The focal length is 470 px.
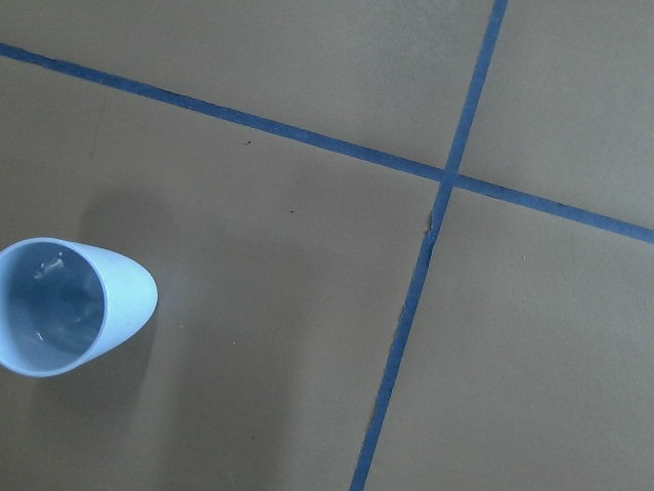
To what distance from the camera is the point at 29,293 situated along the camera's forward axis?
0.307 metres

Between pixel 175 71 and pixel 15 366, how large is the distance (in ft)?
0.793

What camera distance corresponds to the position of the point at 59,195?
37.7cm

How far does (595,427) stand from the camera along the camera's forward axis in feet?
1.176

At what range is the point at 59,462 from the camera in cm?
36.9

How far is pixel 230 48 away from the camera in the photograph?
0.378 metres

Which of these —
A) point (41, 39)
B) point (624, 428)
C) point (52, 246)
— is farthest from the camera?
point (41, 39)

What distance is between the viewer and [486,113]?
37.0cm

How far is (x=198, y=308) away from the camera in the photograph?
37.0 cm

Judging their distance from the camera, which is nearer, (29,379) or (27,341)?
(27,341)

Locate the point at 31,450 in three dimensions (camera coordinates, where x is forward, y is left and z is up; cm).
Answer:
(37.0, 23.1, -16.0)

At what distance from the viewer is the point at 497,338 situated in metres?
0.363

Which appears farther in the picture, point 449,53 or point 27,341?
point 449,53

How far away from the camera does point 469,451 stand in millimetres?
360

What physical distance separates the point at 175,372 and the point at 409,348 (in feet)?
0.600

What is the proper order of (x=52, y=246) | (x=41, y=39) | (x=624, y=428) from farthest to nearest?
(x=41, y=39)
(x=624, y=428)
(x=52, y=246)

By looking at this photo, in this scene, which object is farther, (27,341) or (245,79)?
(245,79)

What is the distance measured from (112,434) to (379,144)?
307 mm

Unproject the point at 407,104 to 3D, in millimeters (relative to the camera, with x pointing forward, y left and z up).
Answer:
(372, -64, 111)

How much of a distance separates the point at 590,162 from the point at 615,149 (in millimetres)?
23

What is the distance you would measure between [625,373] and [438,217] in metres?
0.185

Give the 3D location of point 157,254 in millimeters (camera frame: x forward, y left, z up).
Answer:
(372, 133, -7)

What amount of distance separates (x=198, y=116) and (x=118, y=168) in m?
0.076
